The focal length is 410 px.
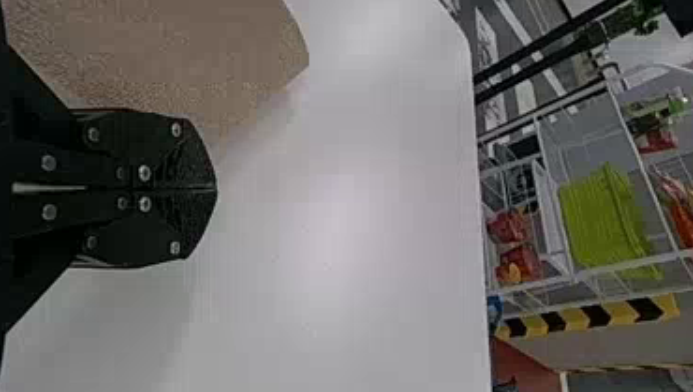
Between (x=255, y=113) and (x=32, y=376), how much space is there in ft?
0.647

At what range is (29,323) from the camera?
0.169m

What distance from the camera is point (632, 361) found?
2152 millimetres

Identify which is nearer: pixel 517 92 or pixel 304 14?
pixel 304 14

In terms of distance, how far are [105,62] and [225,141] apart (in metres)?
0.083

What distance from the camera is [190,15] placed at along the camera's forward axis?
242mm

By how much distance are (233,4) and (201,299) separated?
186mm

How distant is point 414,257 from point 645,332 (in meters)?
2.081

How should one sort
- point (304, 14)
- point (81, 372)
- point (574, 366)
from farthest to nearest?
1. point (574, 366)
2. point (304, 14)
3. point (81, 372)

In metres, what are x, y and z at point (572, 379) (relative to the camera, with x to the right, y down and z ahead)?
(1.509, 1.228, 2.706)

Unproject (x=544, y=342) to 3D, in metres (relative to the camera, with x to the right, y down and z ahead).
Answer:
(1.054, 0.779, 2.161)

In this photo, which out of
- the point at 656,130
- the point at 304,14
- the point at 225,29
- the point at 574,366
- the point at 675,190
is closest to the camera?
the point at 225,29

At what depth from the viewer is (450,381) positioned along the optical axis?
35.9cm

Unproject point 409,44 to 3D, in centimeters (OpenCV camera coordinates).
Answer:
(8.5, -20.6, 54.5)

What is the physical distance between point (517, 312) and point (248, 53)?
62.73 inches

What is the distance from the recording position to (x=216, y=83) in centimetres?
25.7

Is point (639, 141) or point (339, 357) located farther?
point (639, 141)

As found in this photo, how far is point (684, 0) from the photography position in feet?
4.890

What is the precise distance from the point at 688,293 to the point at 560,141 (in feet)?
2.530

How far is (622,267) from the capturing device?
1159 millimetres

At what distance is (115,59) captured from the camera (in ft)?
0.701

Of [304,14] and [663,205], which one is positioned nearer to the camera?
[304,14]

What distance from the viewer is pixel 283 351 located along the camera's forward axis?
0.250m
